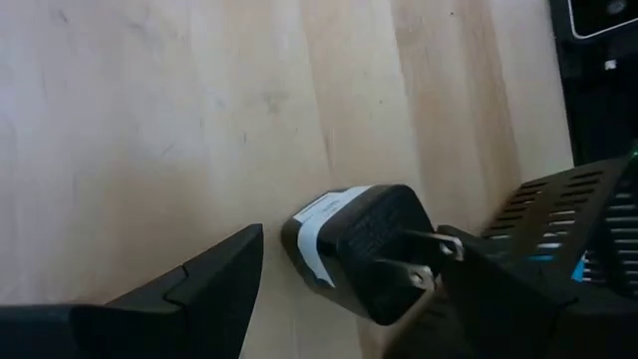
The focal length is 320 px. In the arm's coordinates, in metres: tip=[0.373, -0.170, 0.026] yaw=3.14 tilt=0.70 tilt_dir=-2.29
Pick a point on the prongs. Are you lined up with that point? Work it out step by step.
Prongs: pixel (445, 247)
Going straight down, the gripper lands at: (351, 239)
Offset right in the image ≈ 0.015 m
Offset up in the image ≈ -0.003 m
Image right, in the arm's axes = (cos(yaw), sin(yaw)) = (cos(3.14), sin(3.14)) = (-1.000, 0.002)
Image up, in the arm's axes = (-sin(yaw), cos(yaw)) = (-0.002, -1.000)
Move = offset right · image right + offset up · image up = 0.015 · (-1.000, 0.002) + (-0.003) · (-0.002, -1.000) = (-0.015, 0.003) m
Goal = tip + move = (0.373, -0.170) + (-0.015, 0.003) = (0.358, -0.167) m
Distance to move = √((-0.015)² + 0.003²) = 0.015 m
Lined up (within 0.02 m)? 0.015 < 0.02, so yes
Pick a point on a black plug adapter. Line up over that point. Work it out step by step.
Black plug adapter: pixel (364, 248)
Going straight down, the gripper lands at: (351, 239)
Offset right in the image ≈ -0.006 m (as if seen from straight overhead; perspective puts the point's pixel right of the landing spot)
Offset up in the image ≈ -0.003 m
Image right, in the arm's axes = (cos(yaw), sin(yaw)) = (cos(3.14), sin(3.14)) = (-1.000, 0.002)
Image up, in the arm's axes = (-sin(yaw), cos(yaw)) = (-0.002, -1.000)
Move = offset right · image right + offset up · image up = -0.006 · (-1.000, 0.002) + (-0.003) · (-0.002, -1.000) = (0.006, 0.003) m
Goal = tip + move = (0.373, -0.170) + (0.006, 0.003) = (0.379, -0.167) m
Distance to move = √(0.006² + 0.003²) = 0.007 m
Lined up before the move (within 0.02 m)? 0.007 < 0.02, so yes
